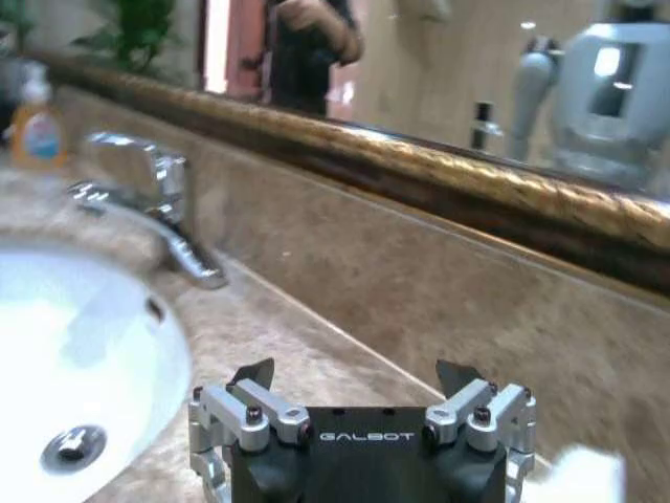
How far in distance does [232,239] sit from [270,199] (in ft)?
0.31

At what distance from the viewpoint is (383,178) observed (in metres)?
0.36

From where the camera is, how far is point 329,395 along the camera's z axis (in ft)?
1.02

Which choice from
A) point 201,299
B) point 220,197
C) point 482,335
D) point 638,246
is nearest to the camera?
point 638,246

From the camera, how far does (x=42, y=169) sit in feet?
2.20

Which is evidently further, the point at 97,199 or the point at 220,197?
the point at 220,197

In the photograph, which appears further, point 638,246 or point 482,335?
point 482,335

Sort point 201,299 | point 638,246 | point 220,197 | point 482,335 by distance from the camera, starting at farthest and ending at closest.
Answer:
point 220,197 > point 201,299 > point 482,335 > point 638,246

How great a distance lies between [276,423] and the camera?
125mm

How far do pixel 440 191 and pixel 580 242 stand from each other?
11.6 centimetres

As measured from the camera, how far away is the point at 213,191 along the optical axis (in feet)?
1.76

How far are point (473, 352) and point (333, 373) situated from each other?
0.446 ft

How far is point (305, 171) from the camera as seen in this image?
0.43m

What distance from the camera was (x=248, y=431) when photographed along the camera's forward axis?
117mm

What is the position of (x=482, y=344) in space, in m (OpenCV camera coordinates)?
(0.134, 0.059, 0.316)

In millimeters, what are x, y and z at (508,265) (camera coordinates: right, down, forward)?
(150, 4, 298)

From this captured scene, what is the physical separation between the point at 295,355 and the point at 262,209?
18.5 centimetres

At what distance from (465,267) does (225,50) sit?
136.7 centimetres

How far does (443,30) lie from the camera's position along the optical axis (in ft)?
5.68

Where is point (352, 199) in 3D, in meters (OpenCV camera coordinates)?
(0.016, -0.050, 0.387)

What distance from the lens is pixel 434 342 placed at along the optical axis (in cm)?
34.3

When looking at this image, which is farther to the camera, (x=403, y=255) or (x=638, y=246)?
(x=403, y=255)

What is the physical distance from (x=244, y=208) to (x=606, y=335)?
42.8cm
